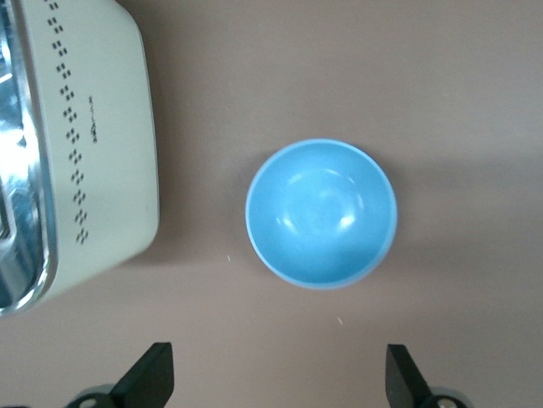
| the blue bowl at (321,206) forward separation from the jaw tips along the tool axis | 19.9 cm |
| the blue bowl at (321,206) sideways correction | Right 2.9 cm |
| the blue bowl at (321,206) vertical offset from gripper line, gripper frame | Up 6.7 cm |
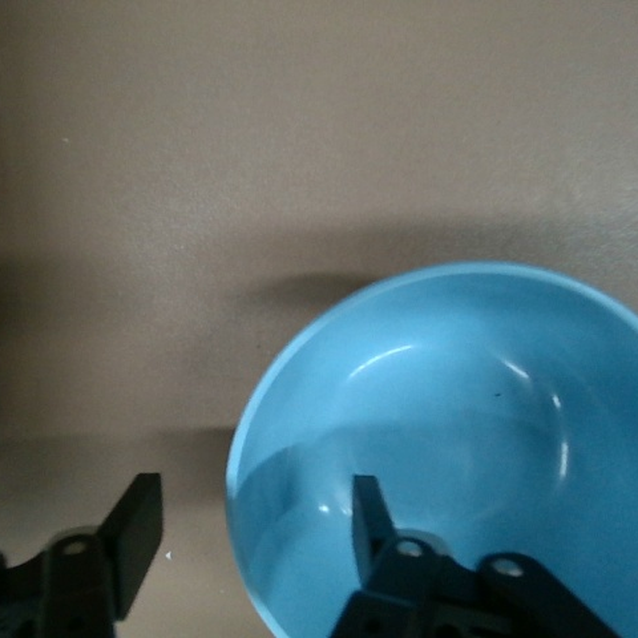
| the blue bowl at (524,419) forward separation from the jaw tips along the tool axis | 1.6 cm |
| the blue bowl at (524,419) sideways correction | Right 9.2 cm |
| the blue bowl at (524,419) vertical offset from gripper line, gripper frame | Up 2.8 cm |
